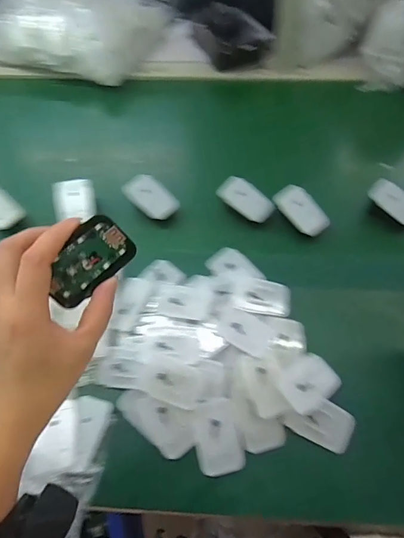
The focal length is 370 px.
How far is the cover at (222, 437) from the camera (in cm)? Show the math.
Opposite edges: (205, 402), (226, 474)
Real size ≈ 8.1 cm
Size in pixels = √((226 − 205)² + (474 − 402)²) = 75 px
Depth = focal length × real size / size in pixels = 370 × 8.1 / 75 = 40.0 cm
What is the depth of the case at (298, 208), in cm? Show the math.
Opposite edges: (281, 189), (321, 233)
Real size ≈ 8.5 cm
Size in pixels = √((321 − 281)² + (233 − 189)²) = 59 px
Depth = focal length × real size / size in pixels = 370 × 8.5 / 59 = 53.3 cm
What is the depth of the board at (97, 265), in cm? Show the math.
Opposite edges: (50, 297), (122, 230)
Real size ≈ 7.3 cm
Size in pixels = √((122 − 50)² + (297 − 230)²) = 98 px
Depth = focal length × real size / size in pixels = 370 × 7.3 / 98 = 27.6 cm
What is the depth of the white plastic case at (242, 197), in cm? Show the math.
Opposite edges: (222, 183), (269, 217)
Real size ≈ 8.5 cm
Size in pixels = √((269 − 222)² + (217 − 183)²) = 58 px
Depth = focal length × real size / size in pixels = 370 × 8.5 / 58 = 54.2 cm
